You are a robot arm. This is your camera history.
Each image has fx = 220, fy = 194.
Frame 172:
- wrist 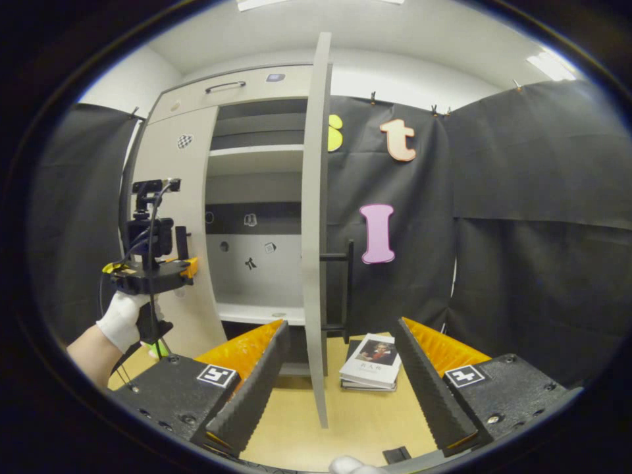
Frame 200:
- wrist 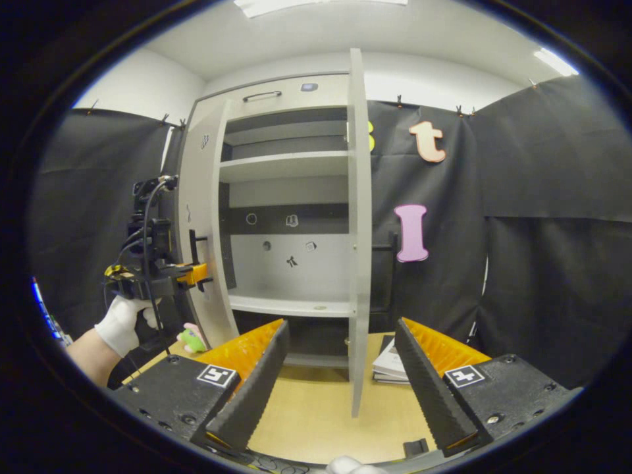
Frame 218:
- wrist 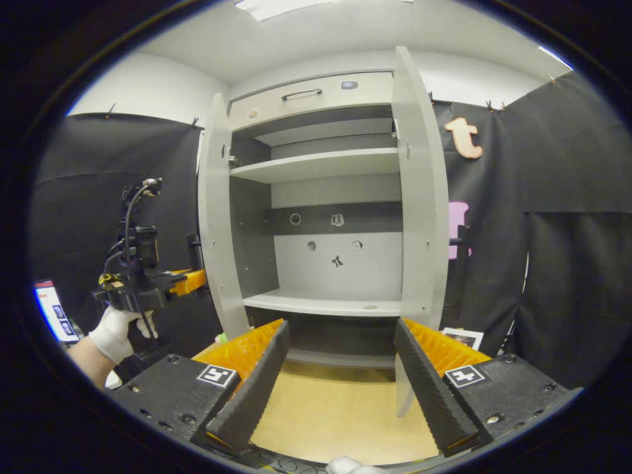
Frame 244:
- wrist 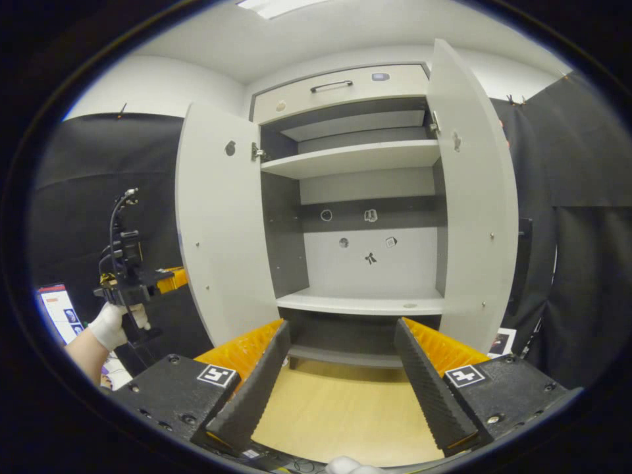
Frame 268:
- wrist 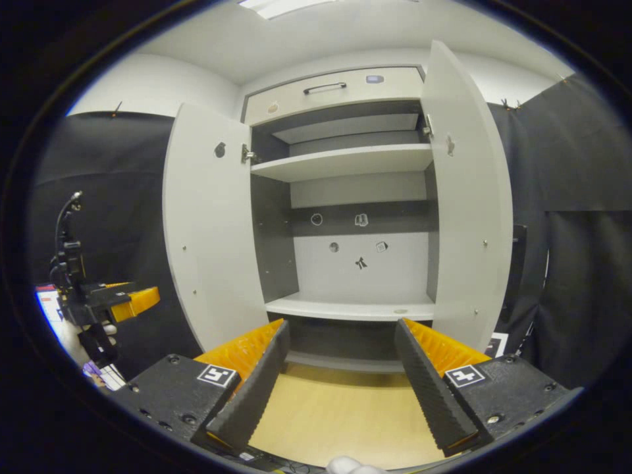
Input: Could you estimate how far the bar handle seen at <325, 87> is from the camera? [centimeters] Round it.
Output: 44 cm
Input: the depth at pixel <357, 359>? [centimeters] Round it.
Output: 63 cm
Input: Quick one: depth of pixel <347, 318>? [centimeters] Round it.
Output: 52 cm
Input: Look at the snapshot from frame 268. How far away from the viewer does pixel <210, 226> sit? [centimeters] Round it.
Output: 44 cm
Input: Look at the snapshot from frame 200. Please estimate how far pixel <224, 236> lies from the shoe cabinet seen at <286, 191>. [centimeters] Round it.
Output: 34 cm
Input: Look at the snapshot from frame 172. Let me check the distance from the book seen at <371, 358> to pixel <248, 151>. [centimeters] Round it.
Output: 79 cm
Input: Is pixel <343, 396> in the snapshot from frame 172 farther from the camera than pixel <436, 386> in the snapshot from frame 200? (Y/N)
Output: Y
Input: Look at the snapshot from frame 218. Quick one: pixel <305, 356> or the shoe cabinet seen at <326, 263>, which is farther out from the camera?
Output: the shoe cabinet seen at <326, 263>
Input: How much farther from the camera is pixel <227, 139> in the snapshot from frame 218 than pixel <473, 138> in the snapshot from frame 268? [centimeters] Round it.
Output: 35 cm
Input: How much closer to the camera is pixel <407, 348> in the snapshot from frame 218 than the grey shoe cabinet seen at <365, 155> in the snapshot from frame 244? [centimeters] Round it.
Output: 39 cm
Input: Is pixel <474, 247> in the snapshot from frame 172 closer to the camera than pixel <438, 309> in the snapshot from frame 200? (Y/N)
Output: Y
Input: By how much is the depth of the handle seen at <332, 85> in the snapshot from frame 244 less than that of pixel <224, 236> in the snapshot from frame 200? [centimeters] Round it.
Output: 41 cm
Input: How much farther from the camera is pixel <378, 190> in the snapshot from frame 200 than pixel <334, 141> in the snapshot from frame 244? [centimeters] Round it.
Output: 24 cm
